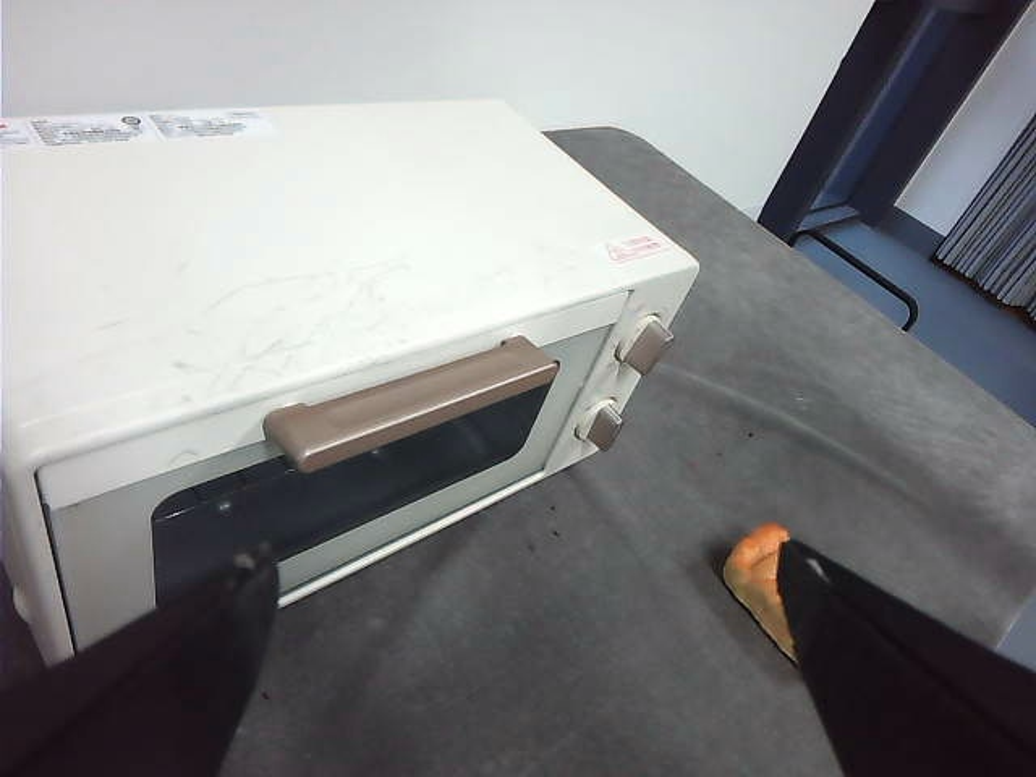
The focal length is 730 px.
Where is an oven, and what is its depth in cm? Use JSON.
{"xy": [324, 277], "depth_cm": 32.6}
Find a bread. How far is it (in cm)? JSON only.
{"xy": [758, 575], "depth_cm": 51.9}
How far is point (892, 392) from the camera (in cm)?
81.1
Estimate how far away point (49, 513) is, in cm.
24.5
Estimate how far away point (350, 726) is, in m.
0.391
